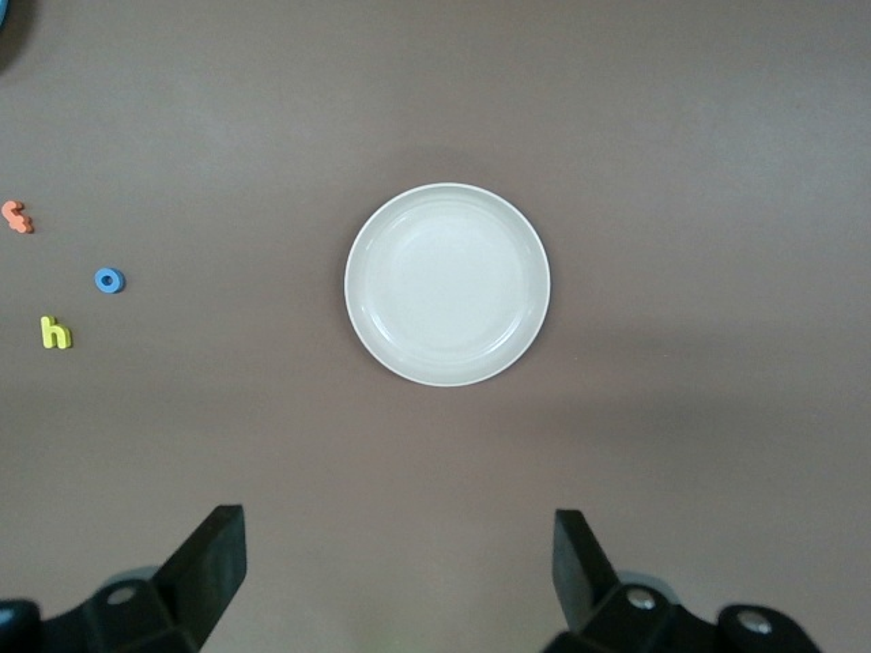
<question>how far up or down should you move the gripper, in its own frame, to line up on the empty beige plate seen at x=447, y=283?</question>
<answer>Shift 62 mm up.</answer>
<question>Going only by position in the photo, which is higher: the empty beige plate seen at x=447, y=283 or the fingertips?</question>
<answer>In the photo, the empty beige plate seen at x=447, y=283 appears higher than the fingertips.</answer>
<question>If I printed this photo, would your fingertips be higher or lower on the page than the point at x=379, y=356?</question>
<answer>In the photo, the fingertips appear lower than the point at x=379, y=356.</answer>
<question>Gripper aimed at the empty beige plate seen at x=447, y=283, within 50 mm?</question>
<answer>no</answer>
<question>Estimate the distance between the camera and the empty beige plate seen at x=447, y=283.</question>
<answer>Looks like 528 mm.</answer>
